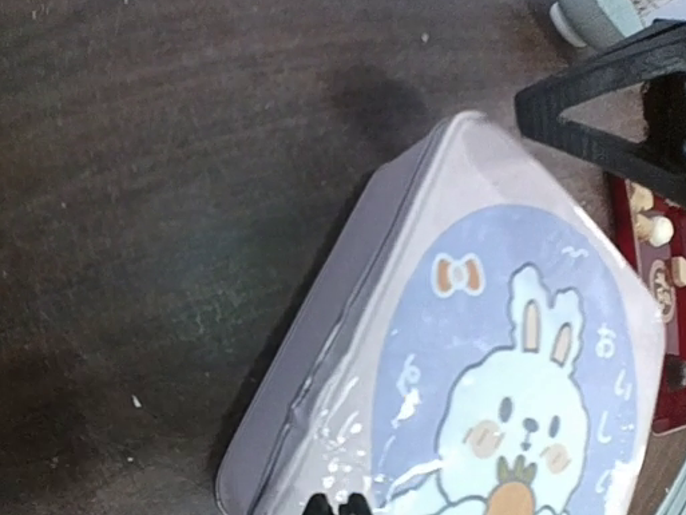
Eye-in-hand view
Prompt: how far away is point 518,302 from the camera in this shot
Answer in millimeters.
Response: 164 mm

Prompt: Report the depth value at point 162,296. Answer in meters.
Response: 0.158 m

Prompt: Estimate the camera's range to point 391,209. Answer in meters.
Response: 0.155 m

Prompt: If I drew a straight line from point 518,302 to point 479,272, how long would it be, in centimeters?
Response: 2.3 cm

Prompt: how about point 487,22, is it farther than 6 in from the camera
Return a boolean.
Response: true

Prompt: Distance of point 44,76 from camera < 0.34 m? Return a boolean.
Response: true

